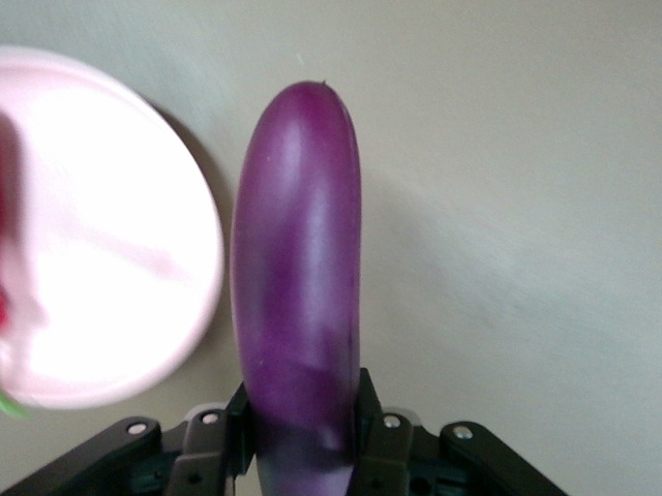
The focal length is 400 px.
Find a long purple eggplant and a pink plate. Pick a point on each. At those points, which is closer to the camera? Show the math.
Long purple eggplant: pixel (297, 209), depth ≈ 10.2 cm
Pink plate: pixel (111, 248), depth ≈ 24.6 cm
Comparison: 10.2 < 24.6
Closer to the camera: long purple eggplant
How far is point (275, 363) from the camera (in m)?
0.114
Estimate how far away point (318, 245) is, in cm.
10.4
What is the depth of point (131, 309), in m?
0.254
